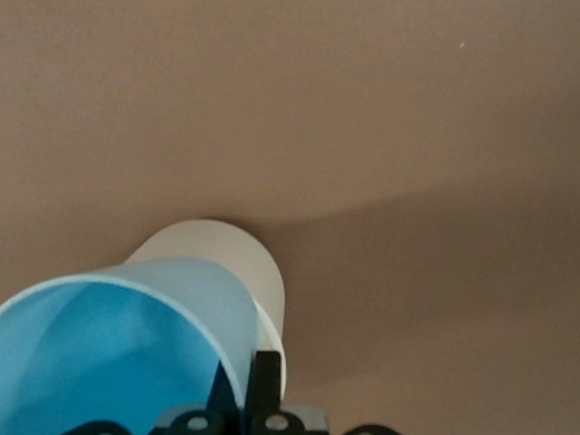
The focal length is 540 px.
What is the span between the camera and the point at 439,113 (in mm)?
268

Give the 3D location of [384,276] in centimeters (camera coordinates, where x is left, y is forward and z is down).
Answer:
(-5.0, 28.9, 3.1)

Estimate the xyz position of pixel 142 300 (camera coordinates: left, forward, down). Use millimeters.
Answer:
(58, 214, 33)

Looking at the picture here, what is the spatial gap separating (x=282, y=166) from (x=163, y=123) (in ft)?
0.213

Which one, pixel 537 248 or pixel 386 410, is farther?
pixel 386 410

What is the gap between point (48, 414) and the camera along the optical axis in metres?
0.165

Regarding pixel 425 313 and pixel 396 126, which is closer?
pixel 396 126

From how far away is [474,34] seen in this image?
258 millimetres

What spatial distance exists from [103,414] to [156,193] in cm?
12.8

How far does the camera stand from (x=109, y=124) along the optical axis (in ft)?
0.907

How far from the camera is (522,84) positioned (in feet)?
0.861

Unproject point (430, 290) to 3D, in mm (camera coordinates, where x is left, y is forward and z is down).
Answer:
(-74, 290, 39)

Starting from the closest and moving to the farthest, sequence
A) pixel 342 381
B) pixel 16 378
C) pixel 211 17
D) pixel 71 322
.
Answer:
pixel 16 378 < pixel 71 322 < pixel 211 17 < pixel 342 381

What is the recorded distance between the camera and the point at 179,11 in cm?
26.1

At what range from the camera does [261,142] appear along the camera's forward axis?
0.903ft

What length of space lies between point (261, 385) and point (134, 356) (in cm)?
8.6

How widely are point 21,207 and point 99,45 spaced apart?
0.098 m

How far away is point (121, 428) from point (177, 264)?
0.078 metres

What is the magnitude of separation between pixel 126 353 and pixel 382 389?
158mm

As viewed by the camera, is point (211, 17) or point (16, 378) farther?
point (211, 17)

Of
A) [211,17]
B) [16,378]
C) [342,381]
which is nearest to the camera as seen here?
[16,378]

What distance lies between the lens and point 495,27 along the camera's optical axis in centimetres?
25.7

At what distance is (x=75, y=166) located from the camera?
28.3 centimetres
